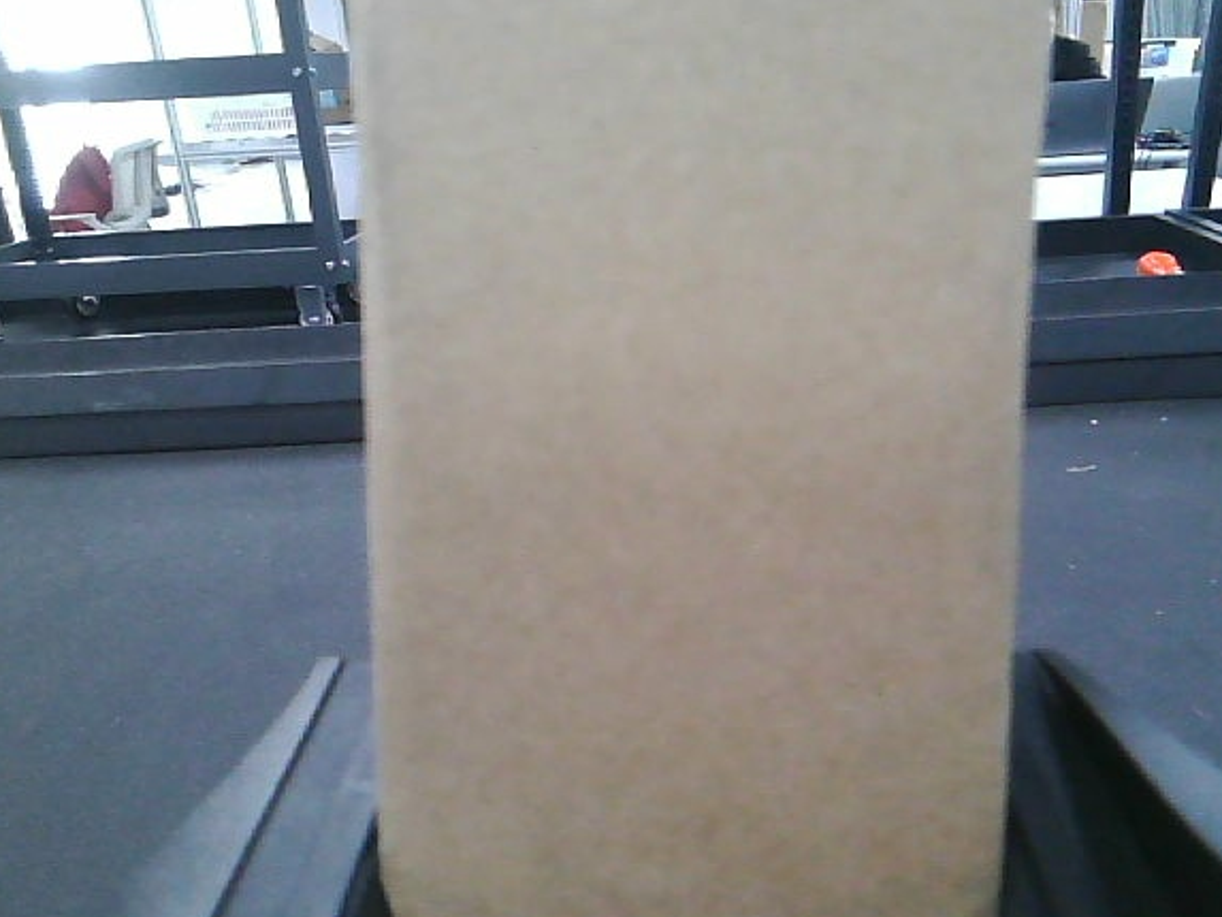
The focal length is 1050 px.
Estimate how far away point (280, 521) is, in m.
0.838
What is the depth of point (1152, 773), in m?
0.080
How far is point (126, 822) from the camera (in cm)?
53.0
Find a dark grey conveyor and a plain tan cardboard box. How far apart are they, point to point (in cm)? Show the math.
Dark grey conveyor: pixel (141, 578), depth ≈ 76.8 cm
Plain tan cardboard box: pixel (696, 451), depth ≈ 7.7 cm
Gap across the image ≈ 39.8 cm
Depth gap = 76.8 - 7.7 = 69.1 cm
Straight-line distance = sqrt(gap across the image^2 + depth gap^2) = sqrt(39.8^2 + 69.1^2) = 79.7 cm
